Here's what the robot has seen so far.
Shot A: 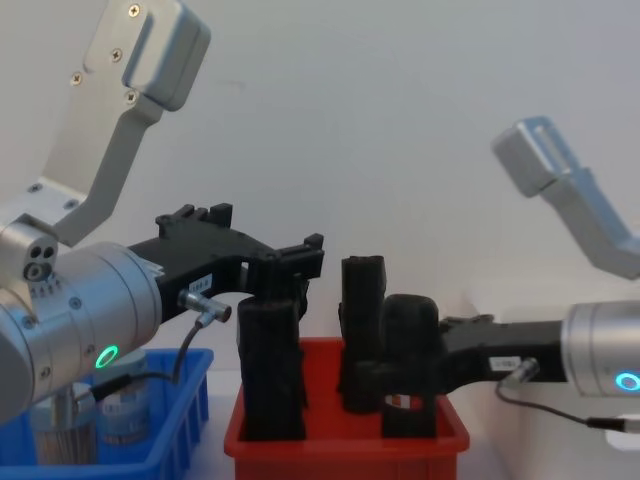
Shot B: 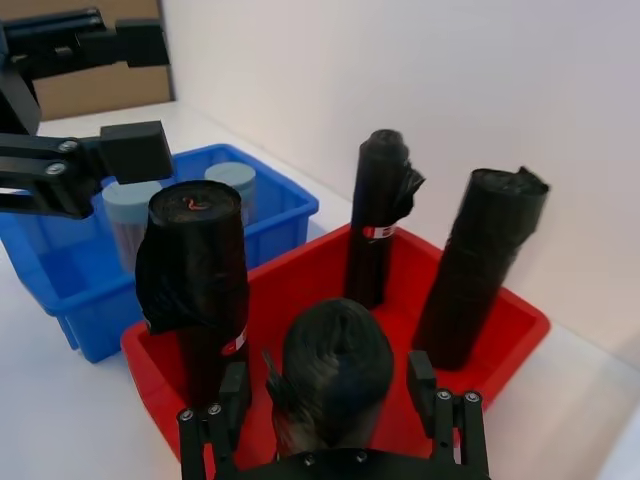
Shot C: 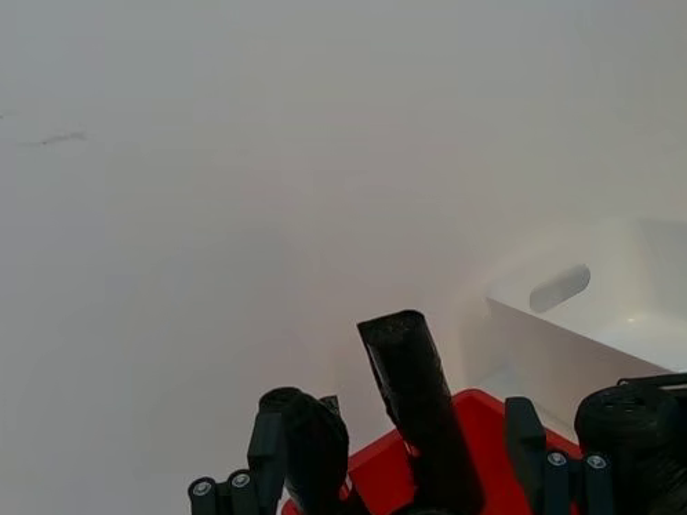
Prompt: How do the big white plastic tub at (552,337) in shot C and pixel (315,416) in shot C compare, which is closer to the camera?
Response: Pixel (315,416) in shot C.

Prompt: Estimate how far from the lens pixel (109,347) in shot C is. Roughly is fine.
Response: Roughly 411 mm.

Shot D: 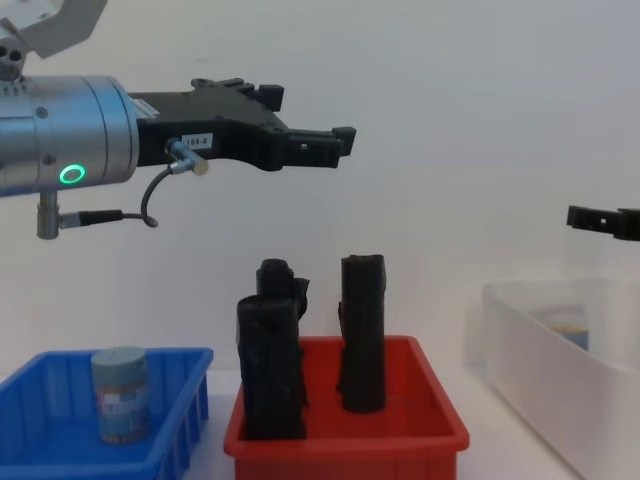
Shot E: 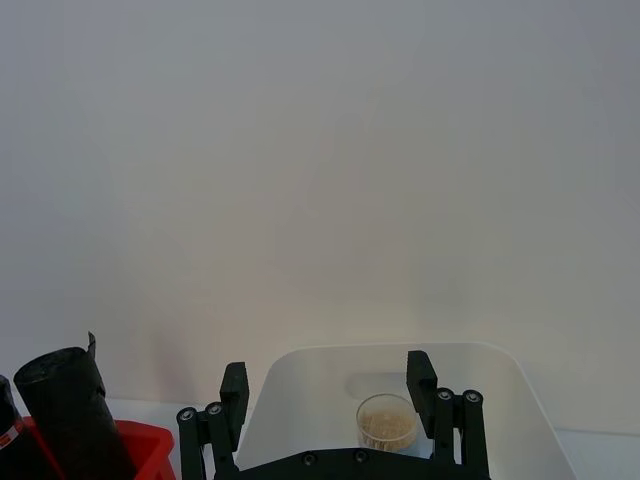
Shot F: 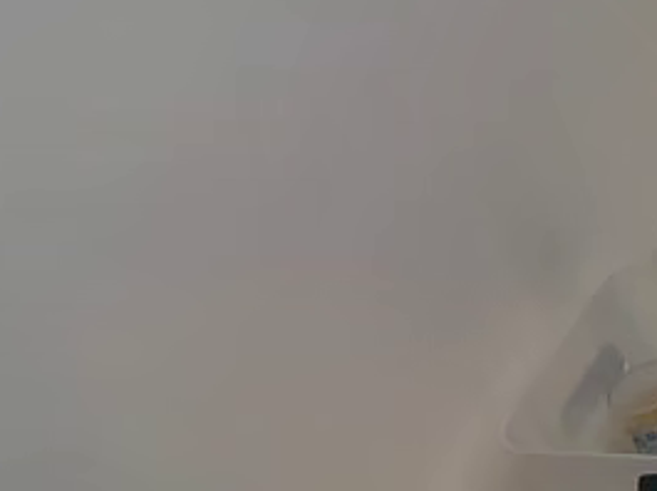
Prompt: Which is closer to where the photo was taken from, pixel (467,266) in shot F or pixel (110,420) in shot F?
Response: Pixel (110,420) in shot F.

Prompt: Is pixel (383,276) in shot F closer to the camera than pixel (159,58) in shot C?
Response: No.

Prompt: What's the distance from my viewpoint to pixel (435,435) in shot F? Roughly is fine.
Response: Roughly 560 mm.

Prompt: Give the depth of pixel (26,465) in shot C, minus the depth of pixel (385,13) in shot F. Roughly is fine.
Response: -155 mm.

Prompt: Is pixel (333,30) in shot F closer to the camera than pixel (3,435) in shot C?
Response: No.

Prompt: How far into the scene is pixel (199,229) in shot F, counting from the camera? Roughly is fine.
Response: Roughly 477 mm.

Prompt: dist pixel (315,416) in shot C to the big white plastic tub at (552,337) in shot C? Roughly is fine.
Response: Roughly 220 mm.

